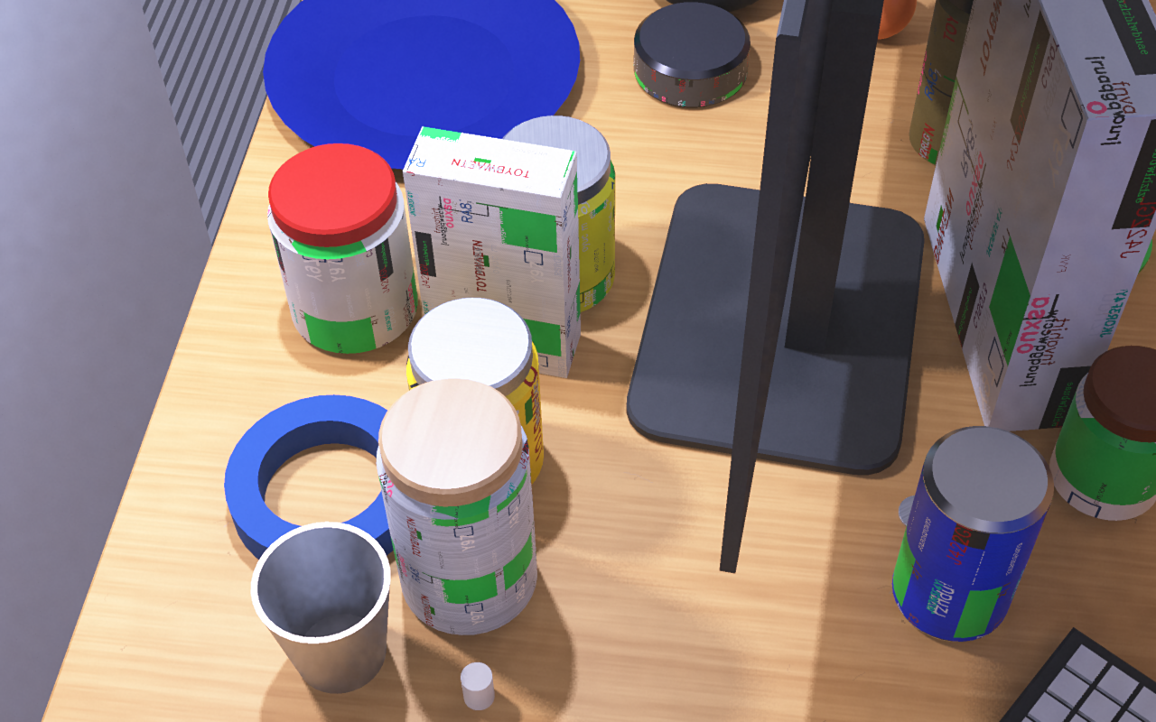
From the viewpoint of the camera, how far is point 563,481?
37.51 inches

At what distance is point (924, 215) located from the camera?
1.084 meters

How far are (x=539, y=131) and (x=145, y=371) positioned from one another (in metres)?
0.799

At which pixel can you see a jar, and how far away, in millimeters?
(459, 504), 785 millimeters

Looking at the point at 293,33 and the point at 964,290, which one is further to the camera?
the point at 293,33

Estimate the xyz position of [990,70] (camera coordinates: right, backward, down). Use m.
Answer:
(0.238, -0.911, -0.168)

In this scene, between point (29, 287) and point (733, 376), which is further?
point (29, 287)

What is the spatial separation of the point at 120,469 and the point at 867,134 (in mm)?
853

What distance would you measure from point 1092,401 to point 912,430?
0.420 ft

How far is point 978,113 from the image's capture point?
94.0cm

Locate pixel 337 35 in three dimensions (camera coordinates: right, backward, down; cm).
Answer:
(-18.3, -119.9, -24.7)

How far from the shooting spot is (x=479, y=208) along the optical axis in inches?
35.23

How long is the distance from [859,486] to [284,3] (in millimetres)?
1746

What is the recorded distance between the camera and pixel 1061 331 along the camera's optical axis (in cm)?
89.5

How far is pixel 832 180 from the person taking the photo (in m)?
0.879

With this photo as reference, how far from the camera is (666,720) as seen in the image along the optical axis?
2.805ft

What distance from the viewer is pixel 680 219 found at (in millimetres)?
1072

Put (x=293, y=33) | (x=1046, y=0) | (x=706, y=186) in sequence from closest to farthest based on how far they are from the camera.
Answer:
1. (x=1046, y=0)
2. (x=706, y=186)
3. (x=293, y=33)
